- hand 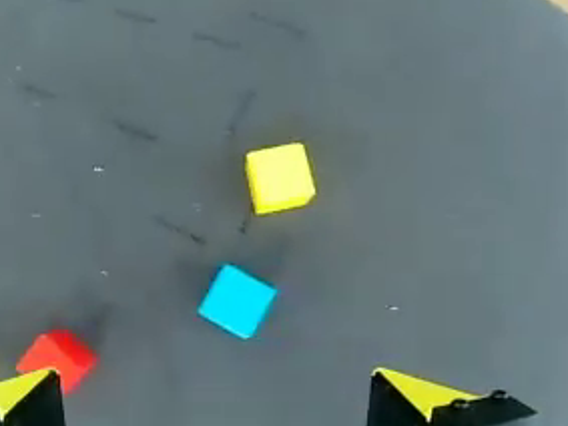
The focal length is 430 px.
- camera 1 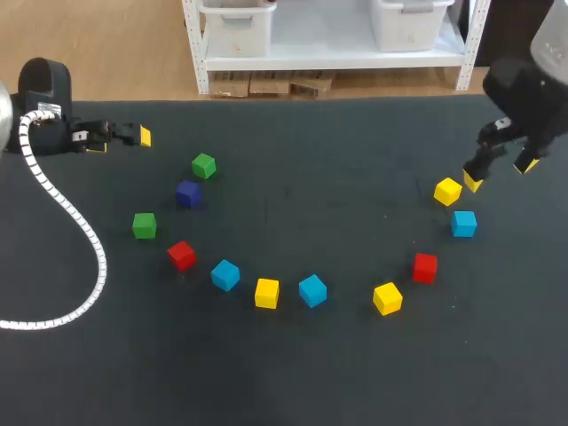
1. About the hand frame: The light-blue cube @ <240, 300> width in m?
Approximately 0.034 m
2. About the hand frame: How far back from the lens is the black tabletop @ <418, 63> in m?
Approximately 0.270 m
